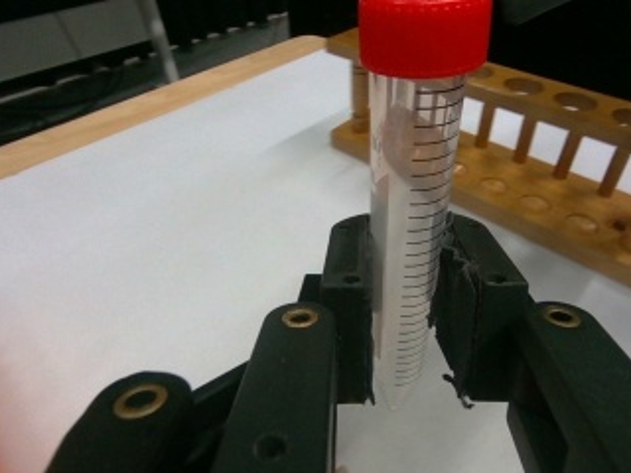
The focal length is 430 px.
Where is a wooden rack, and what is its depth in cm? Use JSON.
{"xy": [610, 229], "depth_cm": 25.7}
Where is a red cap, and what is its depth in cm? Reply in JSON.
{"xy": [424, 36], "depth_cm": 5.9}
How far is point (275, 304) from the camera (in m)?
0.24
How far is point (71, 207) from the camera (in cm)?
29.5
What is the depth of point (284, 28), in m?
2.34
